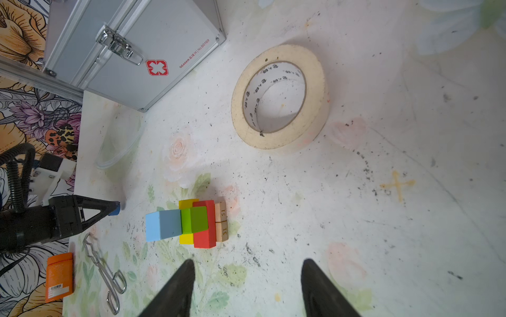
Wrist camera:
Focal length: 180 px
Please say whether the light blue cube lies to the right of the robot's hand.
nope
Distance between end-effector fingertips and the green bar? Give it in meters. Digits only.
0.147
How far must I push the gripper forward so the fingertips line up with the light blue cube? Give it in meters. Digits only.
0.095
